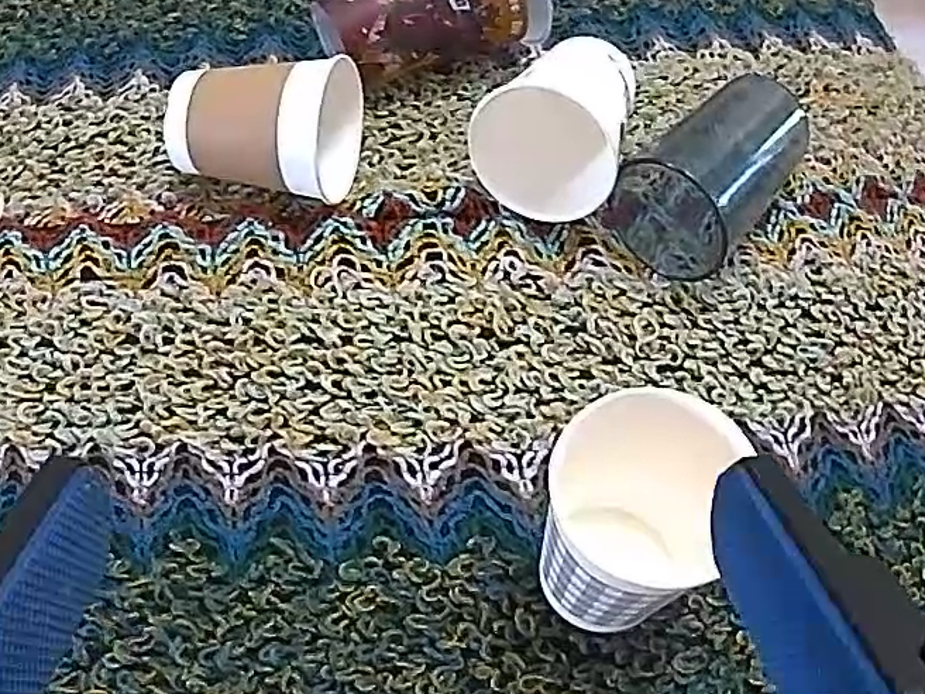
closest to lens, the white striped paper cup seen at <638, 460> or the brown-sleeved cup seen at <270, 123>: The white striped paper cup
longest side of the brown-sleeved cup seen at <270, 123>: 10.2 cm
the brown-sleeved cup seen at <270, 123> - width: 5.8 cm
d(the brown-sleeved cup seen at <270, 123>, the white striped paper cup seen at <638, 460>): 21.8 cm
